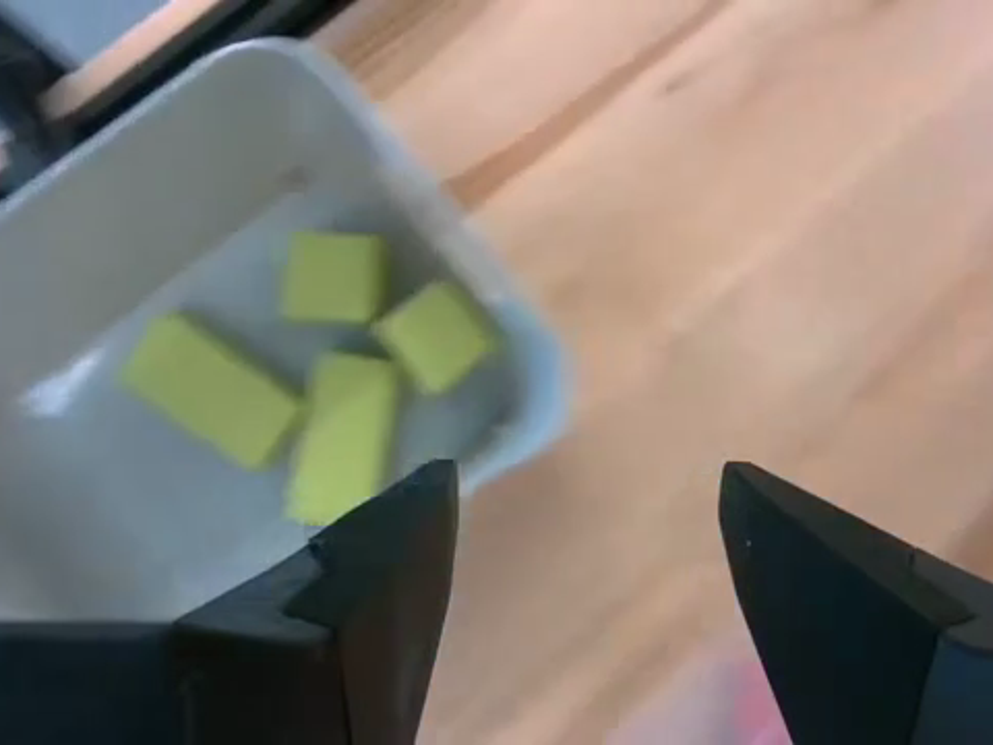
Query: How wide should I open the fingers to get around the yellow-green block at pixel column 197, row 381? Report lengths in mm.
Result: 33 mm or so.
